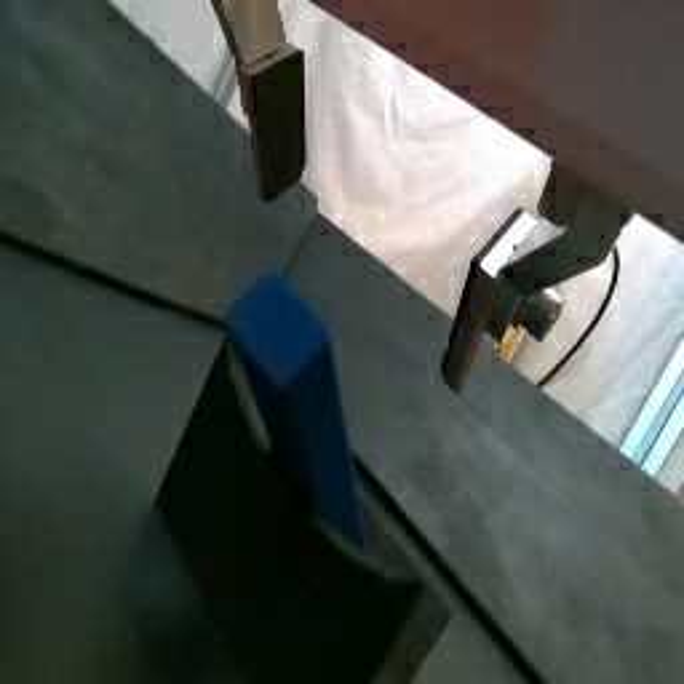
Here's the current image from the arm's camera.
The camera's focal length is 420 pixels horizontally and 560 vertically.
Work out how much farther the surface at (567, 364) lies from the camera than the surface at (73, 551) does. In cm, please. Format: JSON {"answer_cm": 37.1}
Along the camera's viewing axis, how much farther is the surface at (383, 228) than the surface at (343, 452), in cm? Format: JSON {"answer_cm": 52.7}
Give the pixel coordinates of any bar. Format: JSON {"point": [303, 402]}
